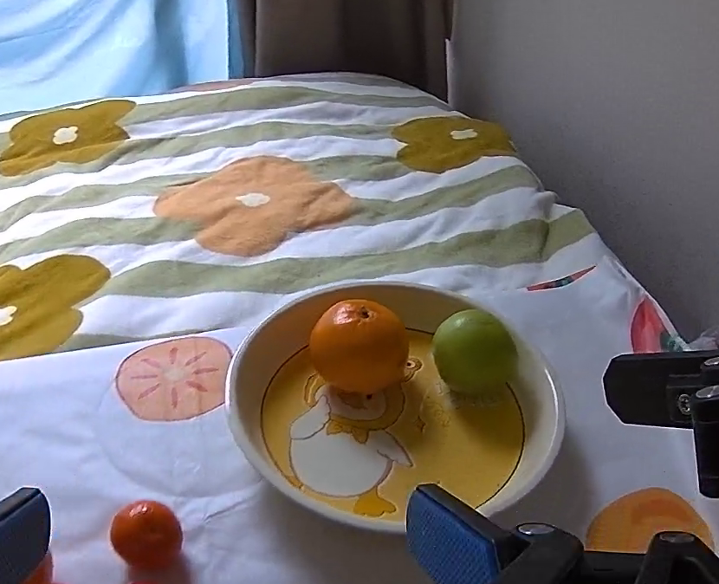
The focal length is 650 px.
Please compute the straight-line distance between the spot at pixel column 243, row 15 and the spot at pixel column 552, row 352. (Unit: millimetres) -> 1293 millimetres or so.
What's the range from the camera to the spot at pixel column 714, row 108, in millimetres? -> About 831 millimetres.
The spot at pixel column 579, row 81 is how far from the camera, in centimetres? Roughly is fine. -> About 111 centimetres.
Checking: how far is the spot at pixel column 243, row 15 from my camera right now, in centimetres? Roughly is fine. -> That's 146 centimetres.
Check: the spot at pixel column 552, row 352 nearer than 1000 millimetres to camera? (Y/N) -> Y.
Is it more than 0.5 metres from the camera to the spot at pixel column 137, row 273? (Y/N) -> Y.
